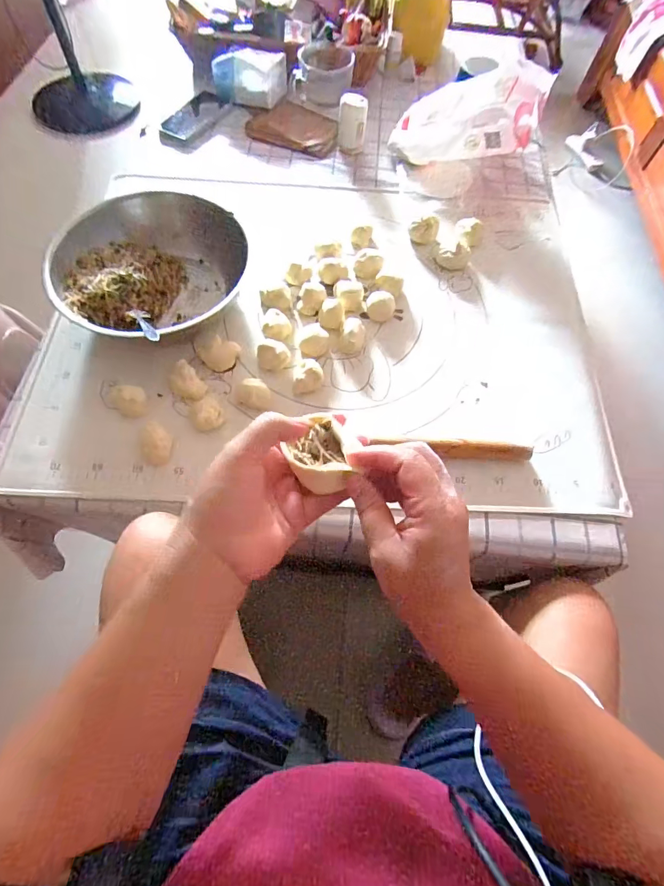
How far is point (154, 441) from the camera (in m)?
0.496
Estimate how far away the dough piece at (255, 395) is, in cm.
55.0
